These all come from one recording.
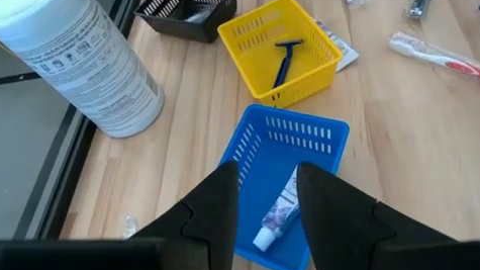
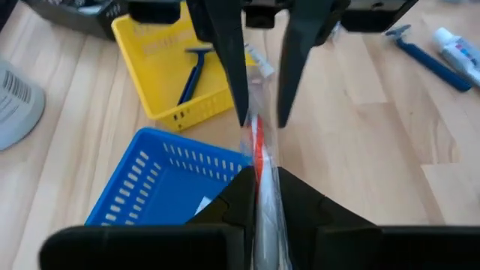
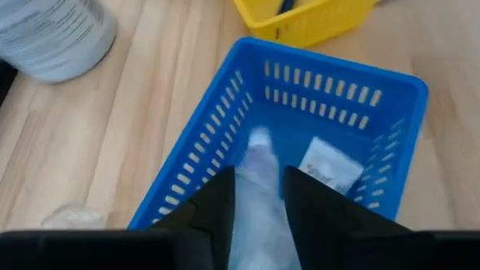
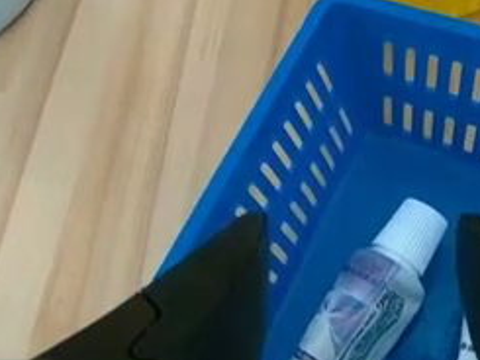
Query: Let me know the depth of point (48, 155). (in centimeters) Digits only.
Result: 25.5
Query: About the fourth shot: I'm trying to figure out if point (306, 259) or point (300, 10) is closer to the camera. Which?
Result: point (306, 259)
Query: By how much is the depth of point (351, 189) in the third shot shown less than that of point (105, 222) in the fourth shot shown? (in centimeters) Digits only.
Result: 6.6
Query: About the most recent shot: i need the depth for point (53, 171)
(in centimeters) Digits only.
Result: 25.1
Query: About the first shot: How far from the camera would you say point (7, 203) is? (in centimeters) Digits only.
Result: 159.2
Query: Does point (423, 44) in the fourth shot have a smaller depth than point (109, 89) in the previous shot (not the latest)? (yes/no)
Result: Yes.
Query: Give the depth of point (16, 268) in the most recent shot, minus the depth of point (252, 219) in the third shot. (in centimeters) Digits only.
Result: 8.4
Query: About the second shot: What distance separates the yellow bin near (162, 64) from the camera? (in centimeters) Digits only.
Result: 31.5
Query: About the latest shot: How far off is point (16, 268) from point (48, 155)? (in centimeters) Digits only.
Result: 4.5
